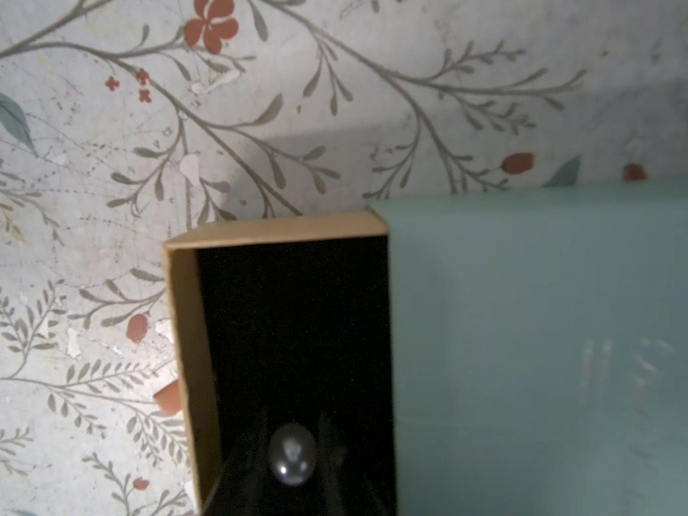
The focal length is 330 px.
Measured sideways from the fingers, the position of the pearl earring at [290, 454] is 2 millimeters left.
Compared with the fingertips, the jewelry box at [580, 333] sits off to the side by 56 millimeters right.
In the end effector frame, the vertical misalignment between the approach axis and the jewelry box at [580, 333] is 43 millimeters up.
